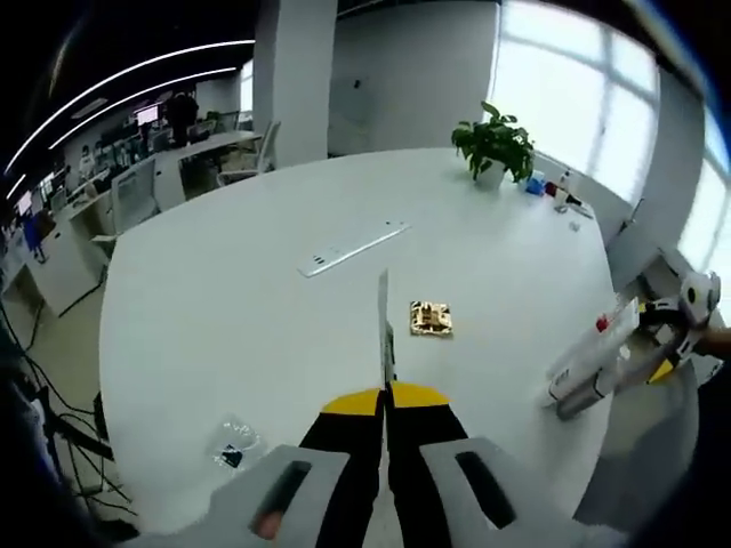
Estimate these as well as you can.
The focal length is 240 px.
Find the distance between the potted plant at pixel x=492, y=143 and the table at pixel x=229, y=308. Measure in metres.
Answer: 0.957 m
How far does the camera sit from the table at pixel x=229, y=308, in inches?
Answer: 13.3 in
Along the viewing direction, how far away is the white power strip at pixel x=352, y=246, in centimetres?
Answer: 48.6 cm
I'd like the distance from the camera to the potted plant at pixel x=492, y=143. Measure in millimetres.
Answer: 726 mm
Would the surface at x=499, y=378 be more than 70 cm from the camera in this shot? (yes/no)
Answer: no
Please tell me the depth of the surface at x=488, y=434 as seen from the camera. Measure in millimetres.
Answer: 217 mm
